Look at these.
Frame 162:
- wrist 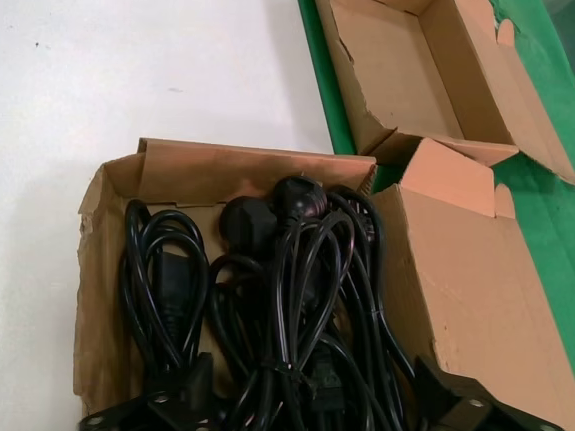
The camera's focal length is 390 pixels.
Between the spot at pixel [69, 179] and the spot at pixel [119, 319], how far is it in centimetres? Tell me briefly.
I'd say 9.7 cm.
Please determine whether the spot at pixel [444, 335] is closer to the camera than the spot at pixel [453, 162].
yes
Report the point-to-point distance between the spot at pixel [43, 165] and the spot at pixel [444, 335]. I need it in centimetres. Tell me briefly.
About 29.3 cm, straight-line.
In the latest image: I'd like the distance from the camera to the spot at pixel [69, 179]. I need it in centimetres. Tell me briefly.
Somewhere near 25.0 cm.
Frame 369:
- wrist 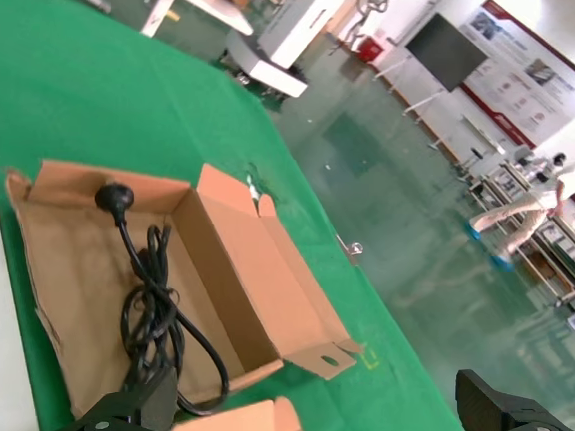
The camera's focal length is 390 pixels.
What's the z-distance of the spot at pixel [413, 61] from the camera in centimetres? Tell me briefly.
It's about 669.6 cm away.
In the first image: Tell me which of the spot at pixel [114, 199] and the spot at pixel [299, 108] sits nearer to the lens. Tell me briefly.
That would be the spot at pixel [114, 199].
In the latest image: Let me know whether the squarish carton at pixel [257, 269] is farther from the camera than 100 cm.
no
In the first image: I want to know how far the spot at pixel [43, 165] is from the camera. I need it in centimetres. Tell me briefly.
That's 24.6 cm.
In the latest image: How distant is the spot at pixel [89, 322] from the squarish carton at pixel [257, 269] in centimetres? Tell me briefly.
Looks like 22.3 cm.
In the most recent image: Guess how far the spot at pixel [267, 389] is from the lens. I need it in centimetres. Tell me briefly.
Its depth is about 43.1 cm.
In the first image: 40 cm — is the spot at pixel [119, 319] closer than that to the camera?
yes
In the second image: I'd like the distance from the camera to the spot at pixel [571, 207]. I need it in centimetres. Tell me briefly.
Estimated at 535.8 cm.
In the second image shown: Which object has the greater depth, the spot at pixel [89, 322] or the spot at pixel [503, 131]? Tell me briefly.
The spot at pixel [503, 131], by depth.
